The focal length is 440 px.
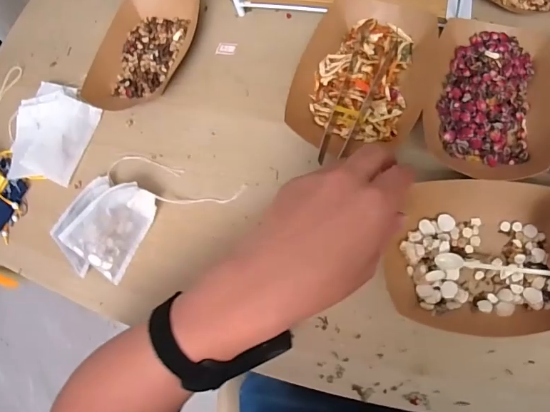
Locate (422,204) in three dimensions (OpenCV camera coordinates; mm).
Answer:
(123, -1, 355)

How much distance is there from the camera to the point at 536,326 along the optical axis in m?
0.304

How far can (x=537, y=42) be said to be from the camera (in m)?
0.382

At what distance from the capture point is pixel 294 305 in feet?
0.815

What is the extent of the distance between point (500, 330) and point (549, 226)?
0.101 meters

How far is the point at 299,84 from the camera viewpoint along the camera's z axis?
40.5 centimetres

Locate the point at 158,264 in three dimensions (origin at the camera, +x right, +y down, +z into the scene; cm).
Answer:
(-11.2, 5.6, 40.9)

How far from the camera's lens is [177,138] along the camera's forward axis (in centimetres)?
44.8

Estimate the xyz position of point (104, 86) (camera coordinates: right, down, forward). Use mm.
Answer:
(-210, -140, 491)

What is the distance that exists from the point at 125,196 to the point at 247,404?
0.290 meters

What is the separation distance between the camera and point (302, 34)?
45.9cm

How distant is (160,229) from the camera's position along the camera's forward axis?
0.416 metres

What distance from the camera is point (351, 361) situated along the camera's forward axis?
340 mm

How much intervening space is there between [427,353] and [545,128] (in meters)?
0.224

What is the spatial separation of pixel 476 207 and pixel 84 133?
1.390ft

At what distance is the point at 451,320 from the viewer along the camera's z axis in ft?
1.054

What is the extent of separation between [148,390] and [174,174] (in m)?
0.226
